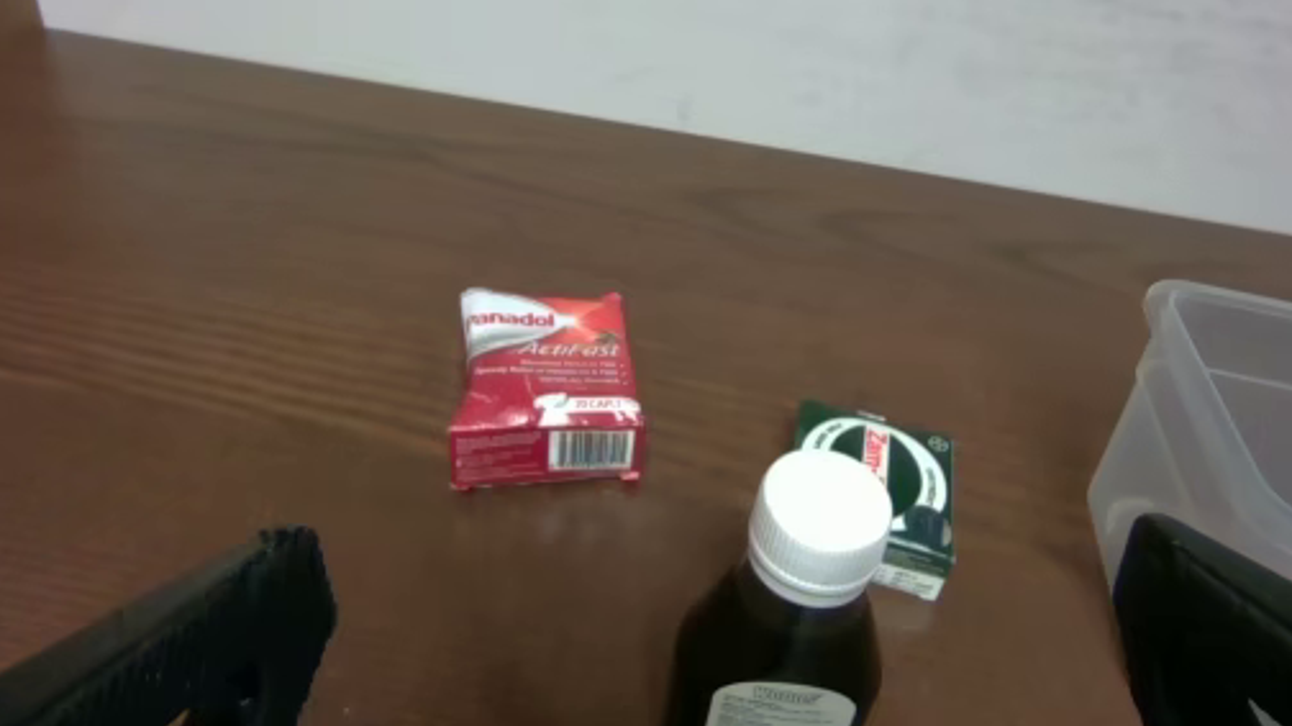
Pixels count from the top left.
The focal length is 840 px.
(1) If the gripper is at the image centre, which way, left or right, must it move in the image to get away from the green Zam-Buk box at x=906, y=455?
Solution: left
(2) Within the frame, could more equal-width items be lined up side by side to the left of the green Zam-Buk box at x=906, y=455 than to its right?
Solution: yes
